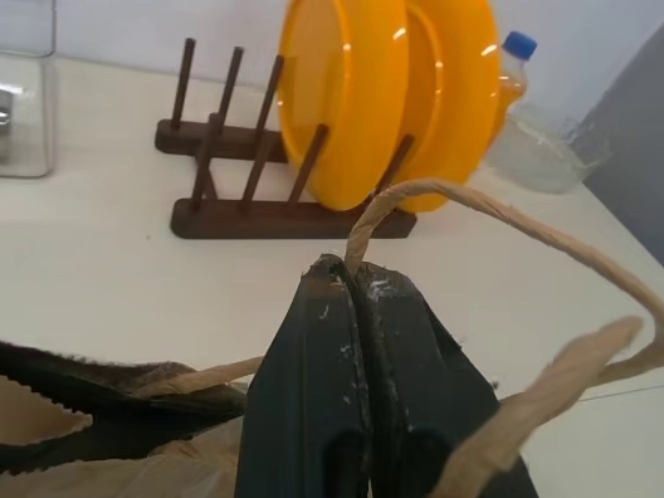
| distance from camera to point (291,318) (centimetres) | 7.6 |
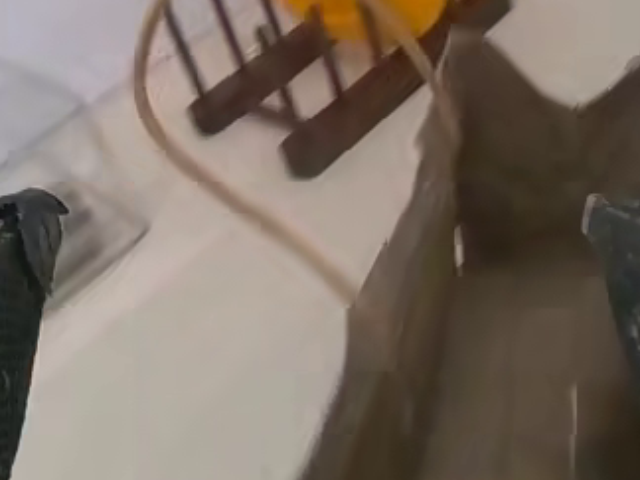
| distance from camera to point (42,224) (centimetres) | 9.6 |
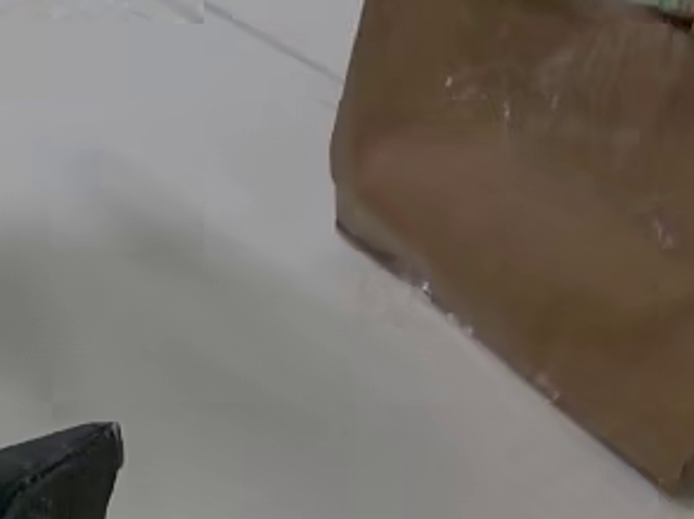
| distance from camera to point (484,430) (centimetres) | 30.3 |
